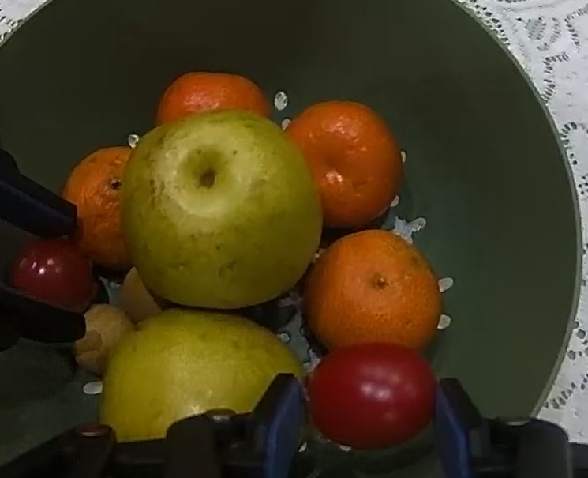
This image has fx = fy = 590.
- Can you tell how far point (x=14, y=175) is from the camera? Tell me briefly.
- From the viewpoint of this photo, point (x=14, y=175) is 165 mm away.
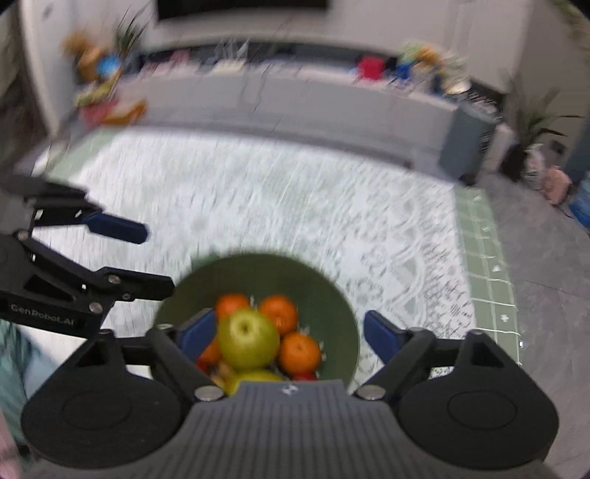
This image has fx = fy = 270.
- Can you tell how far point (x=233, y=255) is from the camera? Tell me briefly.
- From the viewpoint of this photo, point (x=233, y=255) is 296 mm away.
